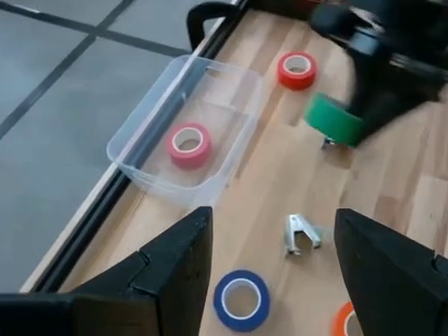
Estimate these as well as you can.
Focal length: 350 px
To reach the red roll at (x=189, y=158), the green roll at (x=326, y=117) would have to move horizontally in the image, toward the left.
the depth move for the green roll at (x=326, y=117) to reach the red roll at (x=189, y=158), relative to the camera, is farther
